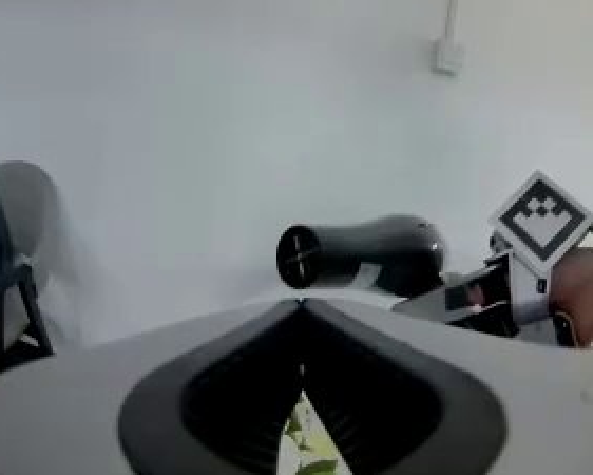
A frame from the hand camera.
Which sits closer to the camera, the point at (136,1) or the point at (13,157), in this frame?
the point at (136,1)

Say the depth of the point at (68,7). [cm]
~66.6 cm

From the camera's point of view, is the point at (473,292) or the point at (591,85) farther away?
the point at (591,85)

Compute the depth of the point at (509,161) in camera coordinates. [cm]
~90.6 cm

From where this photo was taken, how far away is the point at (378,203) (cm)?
~92.1 cm

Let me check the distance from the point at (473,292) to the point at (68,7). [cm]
~116.8 cm

